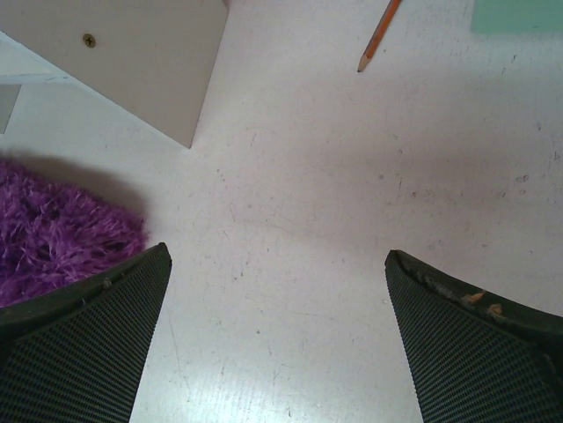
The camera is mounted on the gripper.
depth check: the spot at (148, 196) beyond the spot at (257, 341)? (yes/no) Yes.
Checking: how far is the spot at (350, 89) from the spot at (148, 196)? About 8.1 in.
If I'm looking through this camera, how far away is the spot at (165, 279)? About 5.8 in.
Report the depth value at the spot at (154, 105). About 10.9 in.
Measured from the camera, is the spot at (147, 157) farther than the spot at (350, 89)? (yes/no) Yes.
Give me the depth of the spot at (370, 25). About 10.8 in.
